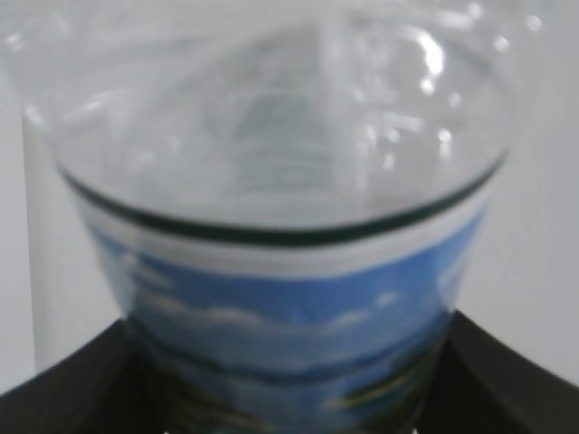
- depth reading for the spot at (498, 101): 356 millimeters
- distance the spot at (498, 101) to the spot at (554, 335): 185 millimeters
- estimated depth of the spot at (522, 205): 344 millimeters
- the spot at (554, 335) depth (from camera): 338 millimeters
- direct distance the spot at (554, 48)–the spot at (522, 205): 121 millimeters
